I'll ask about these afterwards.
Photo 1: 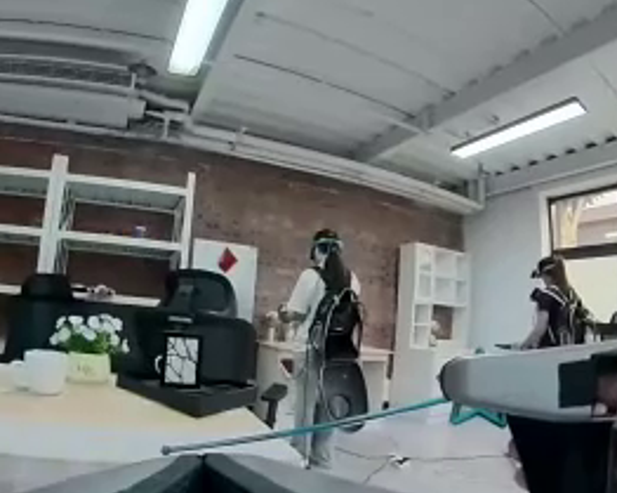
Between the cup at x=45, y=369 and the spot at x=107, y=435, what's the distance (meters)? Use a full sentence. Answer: The estimated distance from the spot at x=107, y=435 to the cup at x=45, y=369 is 0.26 m.
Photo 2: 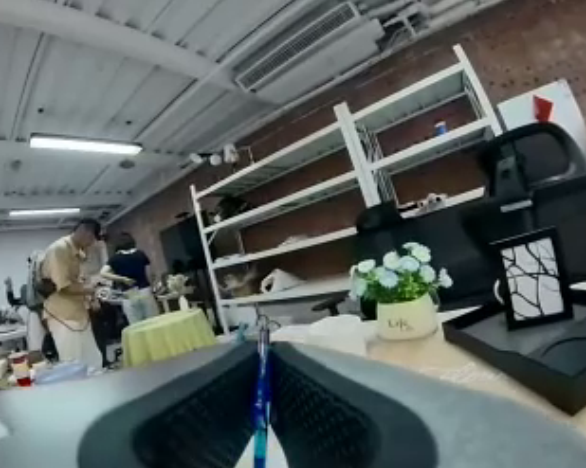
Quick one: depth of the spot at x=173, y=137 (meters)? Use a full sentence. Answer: The spot at x=173, y=137 has a depth from the camera of 3.62 m.
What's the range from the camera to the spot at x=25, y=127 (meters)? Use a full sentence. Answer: Seen from the camera, the spot at x=25, y=127 lies at a depth of 2.20 m.
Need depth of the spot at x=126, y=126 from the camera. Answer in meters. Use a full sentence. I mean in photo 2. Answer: As far as I can tell, the spot at x=126, y=126 is 2.95 m from the camera.
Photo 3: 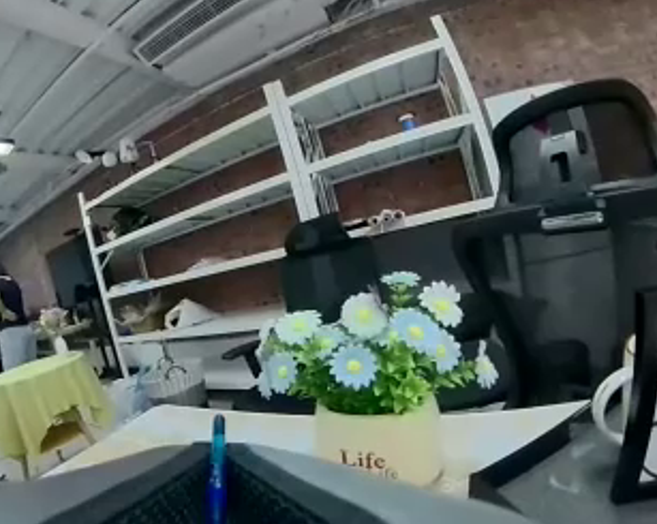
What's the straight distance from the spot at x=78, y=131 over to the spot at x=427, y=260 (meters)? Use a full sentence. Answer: The estimated distance from the spot at x=427, y=260 to the spot at x=78, y=131 is 3.54 m.
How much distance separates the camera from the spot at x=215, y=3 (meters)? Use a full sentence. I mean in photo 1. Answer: Along the camera's viewing axis, the spot at x=215, y=3 is 1.59 m out.
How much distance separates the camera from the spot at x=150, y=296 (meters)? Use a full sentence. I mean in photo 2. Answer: Relative to the camera, the spot at x=150, y=296 sits at a depth of 3.05 m.
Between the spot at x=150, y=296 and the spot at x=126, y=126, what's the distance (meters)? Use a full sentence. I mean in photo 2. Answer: The vector from the spot at x=150, y=296 to the spot at x=126, y=126 has a length of 2.06 m.
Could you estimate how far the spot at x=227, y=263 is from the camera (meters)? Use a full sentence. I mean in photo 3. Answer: The camera is separated from the spot at x=227, y=263 by 2.06 m.
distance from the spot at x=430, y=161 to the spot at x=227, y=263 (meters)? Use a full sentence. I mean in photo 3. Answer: Measured point to point, the spot at x=430, y=161 and the spot at x=227, y=263 are 1.53 m apart.
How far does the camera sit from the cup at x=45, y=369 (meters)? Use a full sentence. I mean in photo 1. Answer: The cup at x=45, y=369 has a depth from the camera of 0.59 m.
